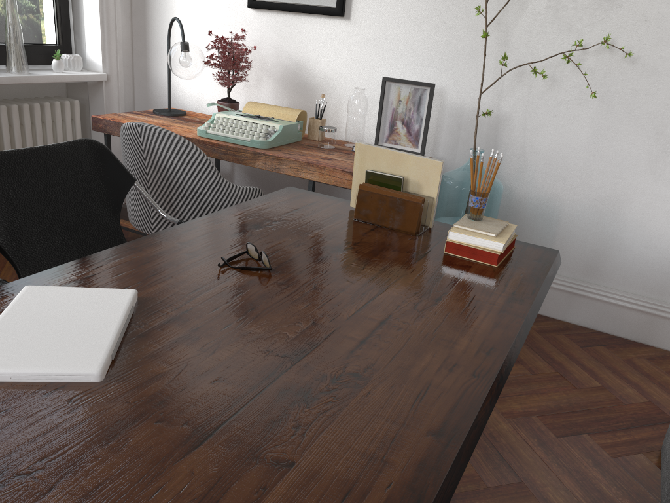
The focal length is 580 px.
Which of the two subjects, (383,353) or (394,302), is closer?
(383,353)

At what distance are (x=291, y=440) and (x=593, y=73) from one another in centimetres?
253

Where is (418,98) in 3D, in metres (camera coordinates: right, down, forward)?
(0.43, -0.84, 2.96)

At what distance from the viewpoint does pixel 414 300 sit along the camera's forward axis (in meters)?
1.38

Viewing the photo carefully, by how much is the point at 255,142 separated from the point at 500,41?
4.30ft

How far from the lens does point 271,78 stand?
3.53 m

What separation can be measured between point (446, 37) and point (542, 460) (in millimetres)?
2091

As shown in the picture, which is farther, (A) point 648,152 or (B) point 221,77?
(B) point 221,77

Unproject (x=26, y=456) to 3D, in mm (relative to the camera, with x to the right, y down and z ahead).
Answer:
(-421, 261, 791)

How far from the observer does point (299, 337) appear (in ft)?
3.81

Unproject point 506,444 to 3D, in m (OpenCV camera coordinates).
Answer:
(0.62, 0.65, 2.10)

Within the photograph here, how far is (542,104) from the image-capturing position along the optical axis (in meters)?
2.87

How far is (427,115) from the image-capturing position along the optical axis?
296 cm

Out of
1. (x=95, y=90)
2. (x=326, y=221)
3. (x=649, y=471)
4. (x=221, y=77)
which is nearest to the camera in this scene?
(x=326, y=221)

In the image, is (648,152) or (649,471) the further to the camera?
(648,152)

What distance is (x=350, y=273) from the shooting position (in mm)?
1490

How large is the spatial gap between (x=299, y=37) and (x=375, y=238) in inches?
80.6

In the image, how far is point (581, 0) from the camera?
266cm

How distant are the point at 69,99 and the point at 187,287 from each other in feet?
10.2

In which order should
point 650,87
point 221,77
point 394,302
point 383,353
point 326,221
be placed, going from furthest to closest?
1. point 221,77
2. point 650,87
3. point 326,221
4. point 394,302
5. point 383,353

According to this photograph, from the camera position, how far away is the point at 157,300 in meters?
1.25

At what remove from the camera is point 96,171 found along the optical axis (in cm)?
212

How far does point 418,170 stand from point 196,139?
1.49 metres
